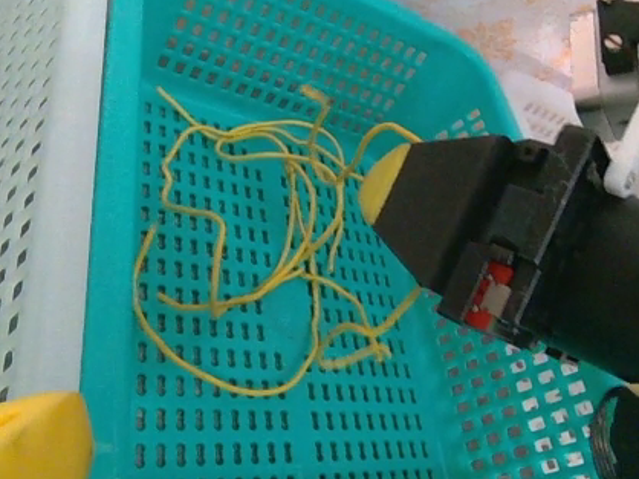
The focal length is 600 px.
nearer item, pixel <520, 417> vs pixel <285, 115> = pixel <520, 417>
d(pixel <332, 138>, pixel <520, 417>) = 8.3 in
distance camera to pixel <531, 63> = 19.0 in
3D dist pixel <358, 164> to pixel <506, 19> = 6.3 in
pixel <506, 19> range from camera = 17.3 in
